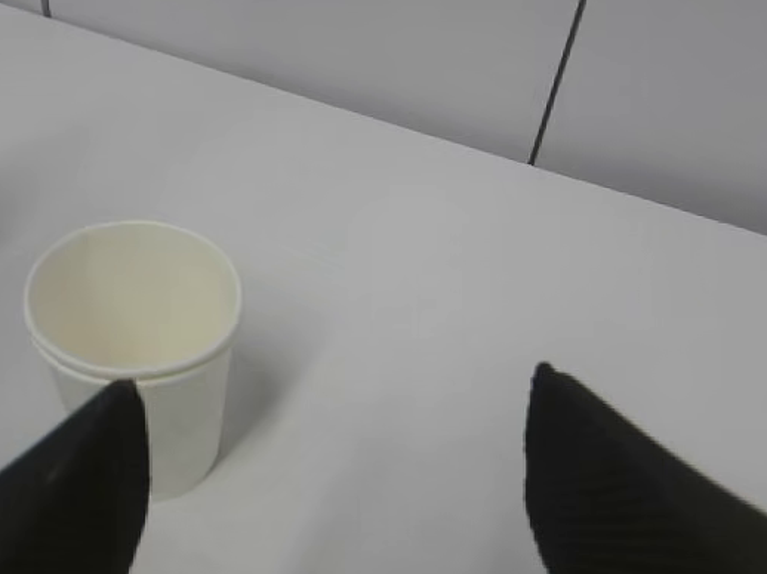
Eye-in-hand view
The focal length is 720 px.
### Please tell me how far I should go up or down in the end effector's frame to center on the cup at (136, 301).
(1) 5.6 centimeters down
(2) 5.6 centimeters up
1

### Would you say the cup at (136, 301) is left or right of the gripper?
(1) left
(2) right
1

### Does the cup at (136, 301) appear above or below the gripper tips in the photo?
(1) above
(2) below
1

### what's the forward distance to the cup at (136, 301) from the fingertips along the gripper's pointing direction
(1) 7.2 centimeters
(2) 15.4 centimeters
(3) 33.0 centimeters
2

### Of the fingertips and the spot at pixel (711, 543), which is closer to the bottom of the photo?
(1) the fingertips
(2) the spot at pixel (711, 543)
2

